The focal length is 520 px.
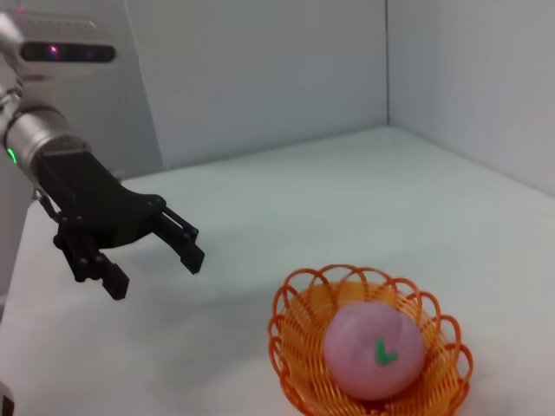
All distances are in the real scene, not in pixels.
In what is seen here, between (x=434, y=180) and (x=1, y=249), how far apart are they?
0.937 meters

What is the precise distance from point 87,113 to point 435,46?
66.6 cm

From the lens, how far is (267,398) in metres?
0.374

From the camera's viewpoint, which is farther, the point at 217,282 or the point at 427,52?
the point at 427,52

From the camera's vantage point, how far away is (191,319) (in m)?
0.471

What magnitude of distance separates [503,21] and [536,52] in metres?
0.064

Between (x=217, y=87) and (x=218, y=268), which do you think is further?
(x=217, y=87)

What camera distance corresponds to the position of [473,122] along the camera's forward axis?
2.378 feet

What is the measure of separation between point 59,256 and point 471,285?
447 millimetres

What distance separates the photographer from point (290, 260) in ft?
1.790

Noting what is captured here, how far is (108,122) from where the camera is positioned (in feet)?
3.457

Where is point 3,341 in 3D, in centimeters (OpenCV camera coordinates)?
(-24.7, 11.7, 46.9)

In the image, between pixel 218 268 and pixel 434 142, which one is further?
pixel 434 142

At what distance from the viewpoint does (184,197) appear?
73.9cm

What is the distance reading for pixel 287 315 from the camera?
397mm

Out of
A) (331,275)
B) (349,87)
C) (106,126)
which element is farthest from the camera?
(106,126)

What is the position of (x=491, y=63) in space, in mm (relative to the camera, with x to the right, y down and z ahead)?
(263, -184, 669)

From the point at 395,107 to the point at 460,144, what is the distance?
179 millimetres

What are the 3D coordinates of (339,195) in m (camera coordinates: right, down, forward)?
(0.074, -0.018, 0.683)

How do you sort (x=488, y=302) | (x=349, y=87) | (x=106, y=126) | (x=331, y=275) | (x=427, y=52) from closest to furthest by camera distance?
(x=488, y=302) → (x=331, y=275) → (x=427, y=52) → (x=349, y=87) → (x=106, y=126)

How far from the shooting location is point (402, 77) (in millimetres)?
869

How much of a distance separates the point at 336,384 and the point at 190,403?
107 millimetres

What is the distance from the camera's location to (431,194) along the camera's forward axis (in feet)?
2.150
